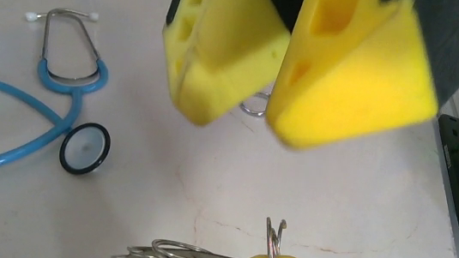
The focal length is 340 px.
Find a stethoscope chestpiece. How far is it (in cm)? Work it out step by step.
Pixel: (85, 147)
Opposite edges: (68, 172), (100, 125)
Size in the image = sqrt((100 - 68)^2 + (172 - 125)^2) = 57 px
Physical size: about 4.6 cm
Depth = focal length * physical size / size in the image = 340 * 4.6 / 57 = 27.4 cm
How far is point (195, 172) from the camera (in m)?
0.307
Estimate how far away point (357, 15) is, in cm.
6.8
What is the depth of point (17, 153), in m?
0.260
